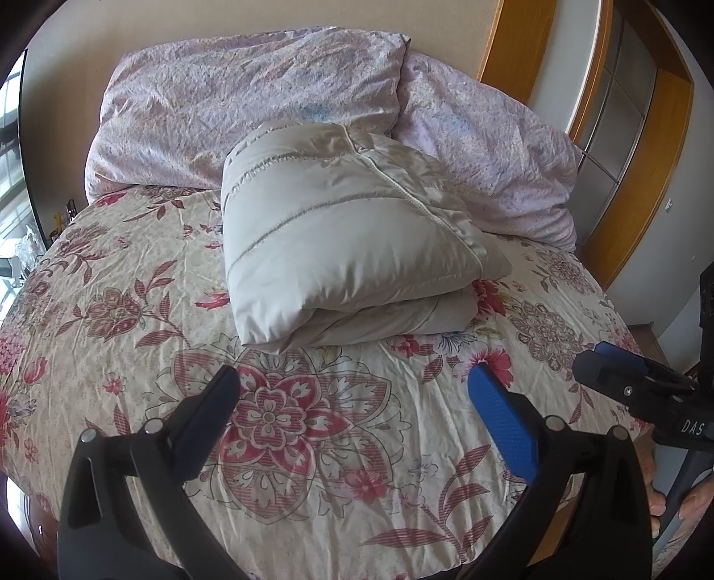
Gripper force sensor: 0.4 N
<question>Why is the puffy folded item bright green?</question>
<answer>It isn't green; it's a pale grey or off-white colour.</answer>
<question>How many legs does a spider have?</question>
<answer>A spider has eight legs.</answer>
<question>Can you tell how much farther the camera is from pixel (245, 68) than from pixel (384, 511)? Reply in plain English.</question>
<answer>17.9 cm, approximately.</answer>
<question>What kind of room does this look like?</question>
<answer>It looks like a bedroom.</answer>
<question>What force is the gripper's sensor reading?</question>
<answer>0.4 N</answer>
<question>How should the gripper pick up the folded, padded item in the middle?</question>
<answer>Grip several of its layers together and lift slowly so it doesn't unfold.</answer>
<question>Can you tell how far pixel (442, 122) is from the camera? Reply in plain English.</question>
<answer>I'd say 42.9 cm.</answer>
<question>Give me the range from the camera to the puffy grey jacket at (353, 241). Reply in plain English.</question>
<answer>About 19.5 cm from the camera.</answer>
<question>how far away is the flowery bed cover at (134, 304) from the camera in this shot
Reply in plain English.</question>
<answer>That's 21.7 cm.</answer>
